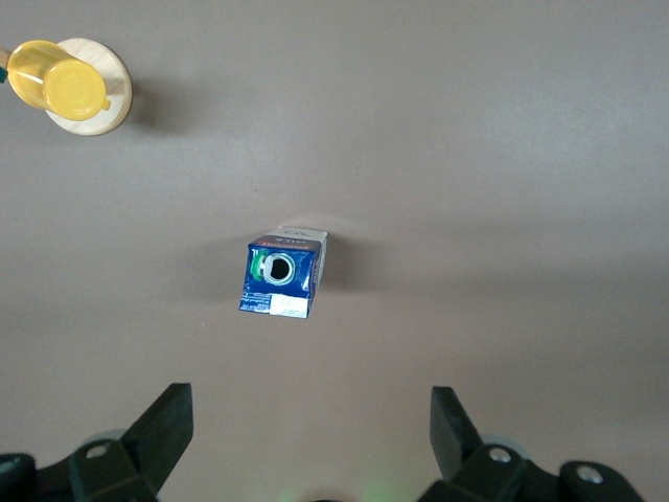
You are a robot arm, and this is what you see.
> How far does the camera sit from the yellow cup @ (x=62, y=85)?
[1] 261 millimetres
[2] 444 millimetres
2
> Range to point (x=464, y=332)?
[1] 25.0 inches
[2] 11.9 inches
1
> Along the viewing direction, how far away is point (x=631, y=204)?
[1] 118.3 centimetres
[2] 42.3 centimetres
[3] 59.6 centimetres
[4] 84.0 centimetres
3
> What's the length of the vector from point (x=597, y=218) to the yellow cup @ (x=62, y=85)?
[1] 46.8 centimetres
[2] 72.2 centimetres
2
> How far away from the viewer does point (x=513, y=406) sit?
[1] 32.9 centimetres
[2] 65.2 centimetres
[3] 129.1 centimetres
2
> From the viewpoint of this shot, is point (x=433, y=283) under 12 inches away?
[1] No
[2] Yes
1
